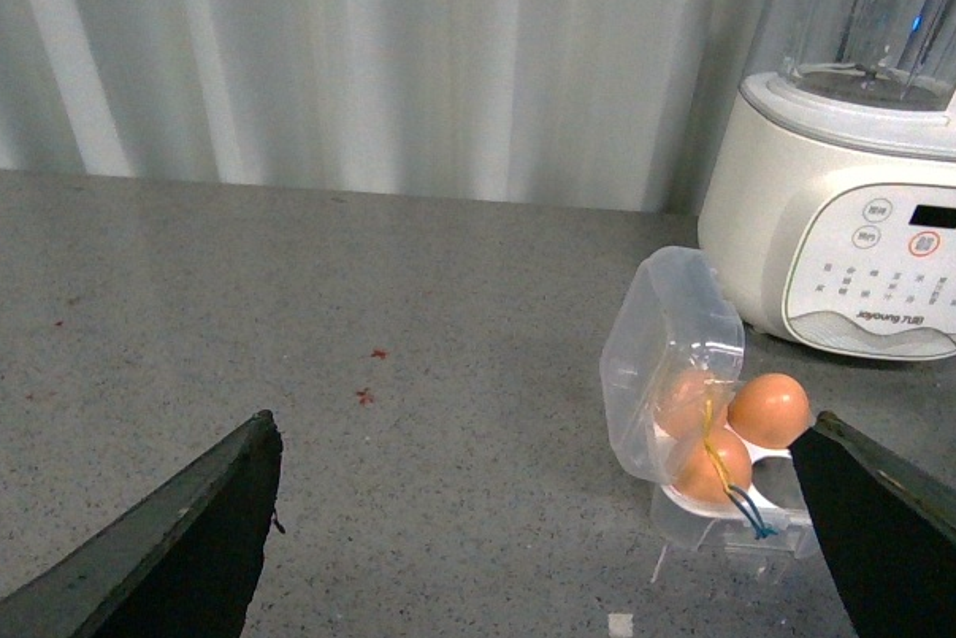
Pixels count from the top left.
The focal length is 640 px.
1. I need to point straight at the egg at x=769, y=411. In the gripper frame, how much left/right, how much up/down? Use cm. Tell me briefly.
Move the gripper 15.3cm to the right and 16.1cm down.
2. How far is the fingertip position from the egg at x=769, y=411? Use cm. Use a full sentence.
The distance separating the egg at x=769, y=411 from the fingertips is 29.7cm.
